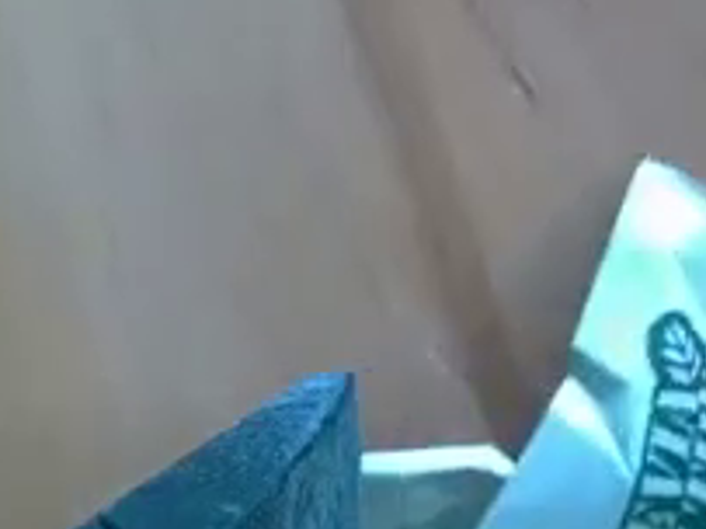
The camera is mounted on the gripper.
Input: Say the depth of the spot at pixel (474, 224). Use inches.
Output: about 4.9 in
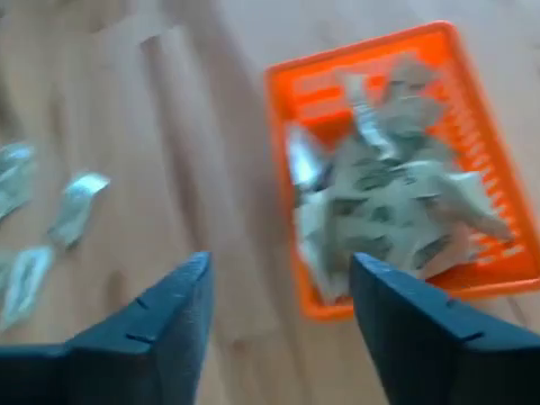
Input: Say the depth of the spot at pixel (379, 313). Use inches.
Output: about 3.4 in
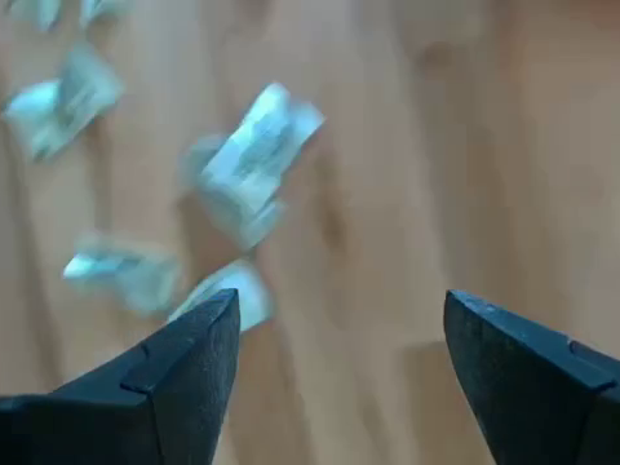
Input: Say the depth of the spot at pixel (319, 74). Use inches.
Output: about 8.4 in
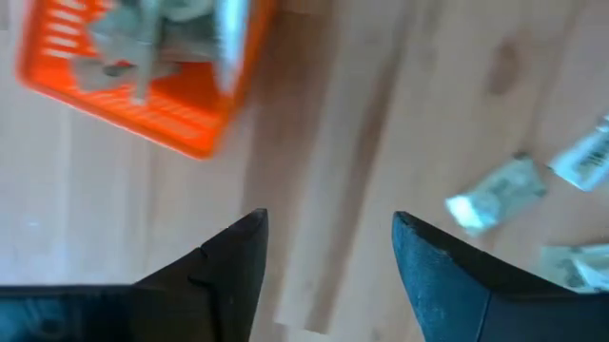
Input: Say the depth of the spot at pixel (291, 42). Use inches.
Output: about 7.9 in
